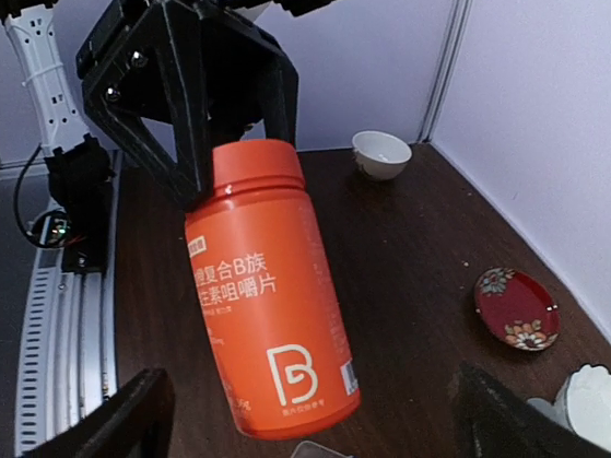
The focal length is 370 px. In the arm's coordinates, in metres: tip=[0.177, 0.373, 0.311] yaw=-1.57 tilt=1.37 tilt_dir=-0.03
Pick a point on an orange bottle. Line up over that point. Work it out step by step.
Orange bottle: pixel (268, 294)
Spot straight below the gripper: (301, 418)
Gap right in the image: about -0.014 m
Gap up in the image: about 0.031 m
Image right, in the arm's axes = (cos(yaw), sin(yaw)) = (cos(-1.57), sin(-1.57)) = (0.001, -1.000)
Image up, in the arm's axes = (-sin(yaw), cos(yaw)) = (1.000, 0.001)
Move = gap right * image right + gap up * image up = -0.014 * (0.001, -1.000) + 0.031 * (1.000, 0.001) = (0.031, 0.014) m
New position = tip + move = (0.177, 0.373) + (0.031, 0.014) = (0.208, 0.387) m
Distance to move = sqrt(0.031^2 + 0.014^2) = 0.034 m
Lined up before the move (within 0.02 m)? 0.034 >= 0.02, so no
